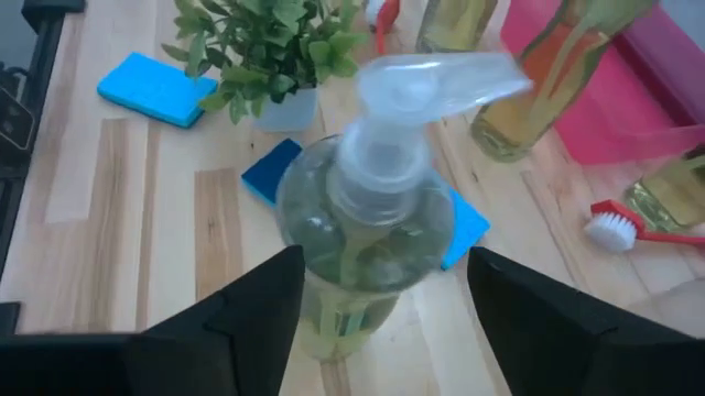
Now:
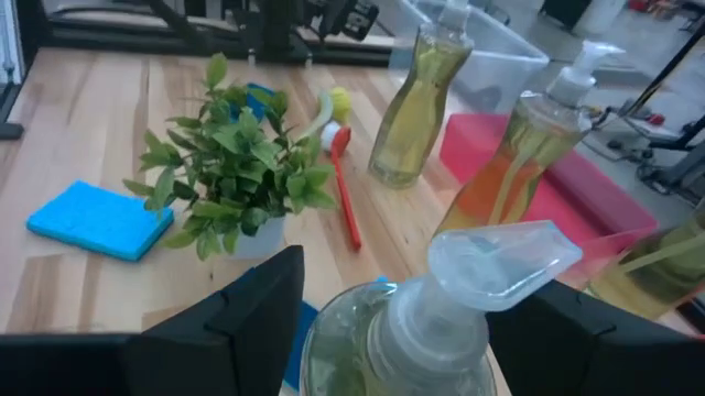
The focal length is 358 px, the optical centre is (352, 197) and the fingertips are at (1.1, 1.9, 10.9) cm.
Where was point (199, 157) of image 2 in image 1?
[231, 24]
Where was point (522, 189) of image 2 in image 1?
[578, 62]
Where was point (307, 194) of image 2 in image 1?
[333, 62]
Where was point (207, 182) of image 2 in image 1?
[241, 51]
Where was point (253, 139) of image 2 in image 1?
[278, 1]
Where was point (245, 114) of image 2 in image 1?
out of view
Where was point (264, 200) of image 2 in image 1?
[292, 69]
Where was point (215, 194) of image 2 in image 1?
[246, 62]
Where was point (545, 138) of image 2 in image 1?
out of view
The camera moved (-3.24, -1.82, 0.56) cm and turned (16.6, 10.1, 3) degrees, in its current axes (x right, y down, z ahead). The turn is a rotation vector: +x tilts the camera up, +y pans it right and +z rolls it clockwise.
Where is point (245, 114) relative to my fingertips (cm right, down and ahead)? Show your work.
In image 1: out of view, so can't triangulate
Depth: about 24.4 cm
Right of the camera = (x - centre x) * depth / focal length = (245 - 352) * 24.4 / 358 = -7.3 cm
Down from the camera = (y - centre y) * depth / focal length = (114 - 197) * 24.4 / 358 = -5.7 cm
Offset = (right, down, depth) - fingertips = (-7.3, -5.7, 24.4) - (1.1, 1.9, 10.9) = (-8.4, -7.6, 13.5) cm
Between the fingers? no
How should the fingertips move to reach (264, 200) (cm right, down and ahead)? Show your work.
In image 1: (292, 69)
Lens distortion: small
With the camera's turn undone = (292, 69) rotated by (-16.6, -10.1, -3) degrees = (226, 180)
Shift in x = 226 - 264 = -38 px
Pixels from centre = 226 - 352 = -126 px
Depth = (focal length * move right - pixels from centre * move ahead) / shift = (358 * (-3.24) - (-126) * 0.56) / (-38) = (-1159.92 - (-70.56)) / (-38) = -1089.36 / (-38) = 28.7 cm
Right of the camera = (x - centre x) * depth / focal length = (264 - 352) * 28.7 / 358 = -7.1 cm
Down from the camera = (y - centre y) * depth / focal length = (200 - 197) * 28.7 / 358 = 0.2 cm
Offset = (right, down, depth) - fingertips = (-7.1, 0.2, 28.7) - (1.1, 1.9, 10.9) = (-8.2, -1.7, 17.8) cm
Between the fingers? no
